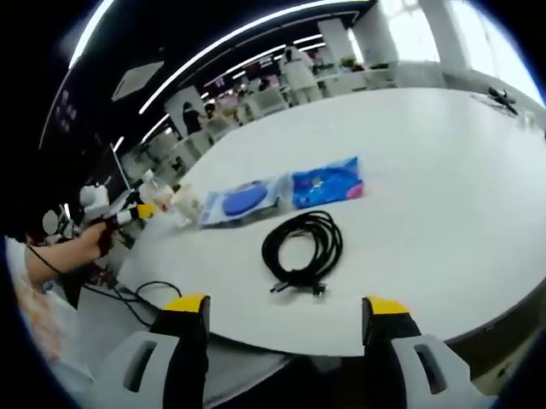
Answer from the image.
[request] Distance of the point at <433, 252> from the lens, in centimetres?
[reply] 15.6 cm, roughly.
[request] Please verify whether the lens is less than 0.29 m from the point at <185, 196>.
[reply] No
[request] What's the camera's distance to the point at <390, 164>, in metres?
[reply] It's about 0.294 m away.
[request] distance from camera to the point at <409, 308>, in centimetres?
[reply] The point at <409, 308> sits about 13.1 cm away.
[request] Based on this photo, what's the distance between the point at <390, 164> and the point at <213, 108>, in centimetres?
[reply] ~287.6 cm
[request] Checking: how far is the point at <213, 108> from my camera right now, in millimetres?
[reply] 2343 mm.
